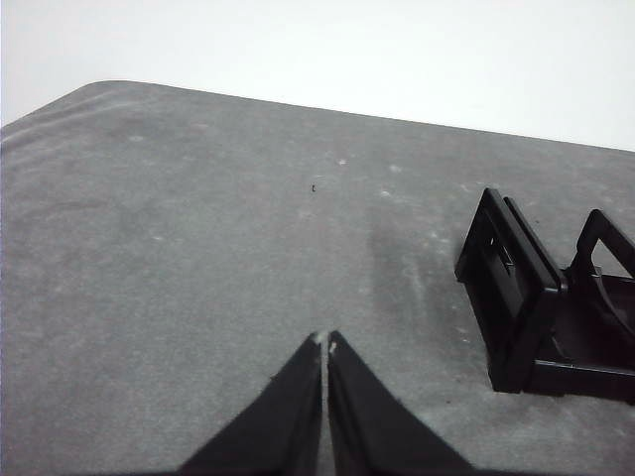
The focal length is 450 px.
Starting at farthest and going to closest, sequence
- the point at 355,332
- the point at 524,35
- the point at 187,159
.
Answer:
the point at 524,35 → the point at 187,159 → the point at 355,332

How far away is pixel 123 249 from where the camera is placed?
340mm

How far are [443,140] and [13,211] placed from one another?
0.517m

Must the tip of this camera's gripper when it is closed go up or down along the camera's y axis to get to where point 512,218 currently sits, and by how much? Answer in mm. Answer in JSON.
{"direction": "up", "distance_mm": 42}

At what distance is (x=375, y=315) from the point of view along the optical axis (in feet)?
1.020

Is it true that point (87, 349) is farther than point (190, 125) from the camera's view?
No

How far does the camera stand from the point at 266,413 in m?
0.082

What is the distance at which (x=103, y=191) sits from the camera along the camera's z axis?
0.408 meters

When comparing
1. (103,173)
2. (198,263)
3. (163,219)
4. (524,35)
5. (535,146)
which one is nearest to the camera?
(198,263)

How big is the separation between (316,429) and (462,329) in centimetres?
22.7

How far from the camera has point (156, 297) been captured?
30.1 cm

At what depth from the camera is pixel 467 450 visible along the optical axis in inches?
9.15

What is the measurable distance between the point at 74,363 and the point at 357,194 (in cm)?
29.8

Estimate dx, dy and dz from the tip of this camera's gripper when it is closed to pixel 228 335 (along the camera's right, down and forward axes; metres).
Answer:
(-0.061, 0.031, 0.156)

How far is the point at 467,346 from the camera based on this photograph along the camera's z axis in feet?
0.975

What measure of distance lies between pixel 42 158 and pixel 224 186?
184 millimetres

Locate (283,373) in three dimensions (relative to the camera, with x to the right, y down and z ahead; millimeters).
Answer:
(-9, 29, 98)

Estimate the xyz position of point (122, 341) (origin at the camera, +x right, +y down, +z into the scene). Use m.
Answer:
(-0.118, 0.060, 0.265)

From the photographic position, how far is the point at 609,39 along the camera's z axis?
2.006 ft

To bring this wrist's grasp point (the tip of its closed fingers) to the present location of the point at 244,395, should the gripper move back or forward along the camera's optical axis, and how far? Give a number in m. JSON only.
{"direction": "forward", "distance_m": 0.121}

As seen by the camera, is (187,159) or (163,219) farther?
(187,159)

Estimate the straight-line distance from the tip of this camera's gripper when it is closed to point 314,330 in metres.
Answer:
0.171

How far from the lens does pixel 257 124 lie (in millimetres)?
603

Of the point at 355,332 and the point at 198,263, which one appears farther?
the point at 198,263

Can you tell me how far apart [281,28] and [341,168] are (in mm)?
255

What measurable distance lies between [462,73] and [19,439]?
0.647 metres

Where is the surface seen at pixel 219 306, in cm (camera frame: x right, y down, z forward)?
(-7.0, 4.6, 30.0)
